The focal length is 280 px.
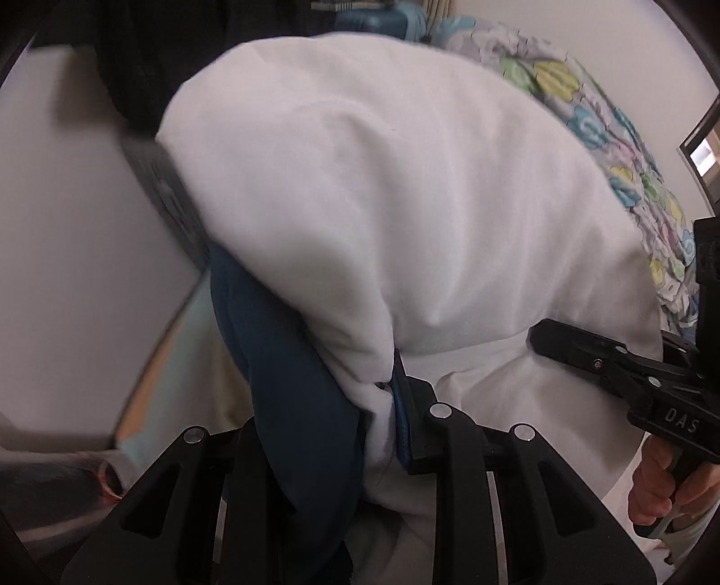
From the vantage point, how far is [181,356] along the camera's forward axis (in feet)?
0.885

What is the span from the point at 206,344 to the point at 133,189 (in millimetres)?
411

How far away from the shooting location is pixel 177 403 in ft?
0.819

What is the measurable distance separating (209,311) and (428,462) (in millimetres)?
300

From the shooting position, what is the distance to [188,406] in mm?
249

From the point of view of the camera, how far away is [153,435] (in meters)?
0.233

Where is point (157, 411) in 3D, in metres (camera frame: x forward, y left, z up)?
(0.243, 0.240, -0.140)

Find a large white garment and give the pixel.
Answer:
(405, 201)

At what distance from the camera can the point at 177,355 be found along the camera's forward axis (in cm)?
27.1

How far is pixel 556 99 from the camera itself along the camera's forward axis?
43.5cm

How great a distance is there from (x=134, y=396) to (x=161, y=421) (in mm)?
69

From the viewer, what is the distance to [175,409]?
246 millimetres

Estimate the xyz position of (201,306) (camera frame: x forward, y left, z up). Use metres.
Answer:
(0.298, 0.191, -0.017)

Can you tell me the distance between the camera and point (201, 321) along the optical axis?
0.286 m
